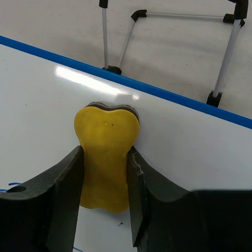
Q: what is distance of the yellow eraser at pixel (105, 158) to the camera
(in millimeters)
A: 132 millimeters
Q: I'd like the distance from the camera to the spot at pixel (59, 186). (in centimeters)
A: 8.2 centimeters
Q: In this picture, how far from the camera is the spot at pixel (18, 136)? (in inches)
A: 6.2 inches
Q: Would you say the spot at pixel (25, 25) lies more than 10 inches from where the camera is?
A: Yes
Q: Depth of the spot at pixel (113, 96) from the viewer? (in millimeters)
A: 141 millimeters
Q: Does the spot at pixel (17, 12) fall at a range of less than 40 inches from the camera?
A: Yes
